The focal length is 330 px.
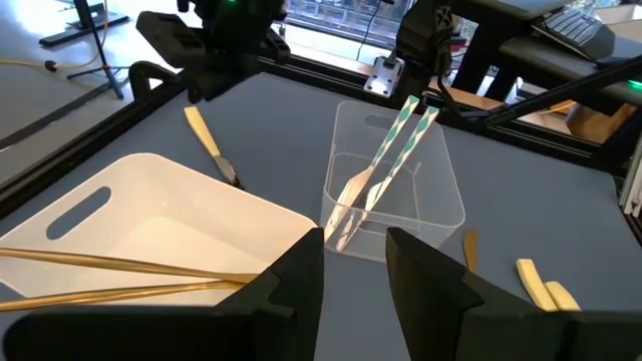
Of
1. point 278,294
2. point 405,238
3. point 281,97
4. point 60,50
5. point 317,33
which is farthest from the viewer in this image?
point 317,33

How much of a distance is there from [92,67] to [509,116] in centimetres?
245.5

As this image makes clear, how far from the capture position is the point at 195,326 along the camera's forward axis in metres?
0.035

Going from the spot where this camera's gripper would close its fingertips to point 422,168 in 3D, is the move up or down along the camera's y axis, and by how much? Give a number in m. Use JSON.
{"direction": "up", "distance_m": 0.039}

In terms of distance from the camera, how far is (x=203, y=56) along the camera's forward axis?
296 mm

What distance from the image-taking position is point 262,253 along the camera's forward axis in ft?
1.032

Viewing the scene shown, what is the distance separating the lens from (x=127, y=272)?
26.0 cm

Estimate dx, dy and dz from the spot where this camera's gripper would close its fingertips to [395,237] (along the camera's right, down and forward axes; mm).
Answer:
(11, -3, -12)

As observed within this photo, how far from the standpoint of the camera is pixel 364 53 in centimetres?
289.7

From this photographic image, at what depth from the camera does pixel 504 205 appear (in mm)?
454

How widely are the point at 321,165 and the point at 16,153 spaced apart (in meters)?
1.731

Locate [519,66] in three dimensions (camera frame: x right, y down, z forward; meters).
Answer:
(0.491, -0.295, 0.810)

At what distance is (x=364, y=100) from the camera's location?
0.602 m

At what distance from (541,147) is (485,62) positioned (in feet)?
1.334

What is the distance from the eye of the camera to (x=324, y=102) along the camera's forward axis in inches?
22.55

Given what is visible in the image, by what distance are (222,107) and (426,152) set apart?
0.316 m

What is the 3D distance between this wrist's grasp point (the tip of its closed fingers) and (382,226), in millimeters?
201

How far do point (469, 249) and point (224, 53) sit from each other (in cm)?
34.6

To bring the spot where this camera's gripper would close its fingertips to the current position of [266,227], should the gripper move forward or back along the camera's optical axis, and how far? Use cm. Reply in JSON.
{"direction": "forward", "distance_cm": 18.3}

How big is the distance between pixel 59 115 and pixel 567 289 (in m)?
2.199

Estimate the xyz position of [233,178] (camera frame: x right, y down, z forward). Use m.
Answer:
(-0.111, -0.006, 0.398)

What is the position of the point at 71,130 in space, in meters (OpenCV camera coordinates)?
(-1.286, -0.271, 1.638)

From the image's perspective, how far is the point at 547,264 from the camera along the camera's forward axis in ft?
1.276

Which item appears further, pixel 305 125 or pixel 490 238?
pixel 305 125

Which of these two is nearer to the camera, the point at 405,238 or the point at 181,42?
the point at 405,238

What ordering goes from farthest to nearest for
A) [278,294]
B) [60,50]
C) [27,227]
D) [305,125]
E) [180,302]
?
[60,50]
[305,125]
[180,302]
[27,227]
[278,294]
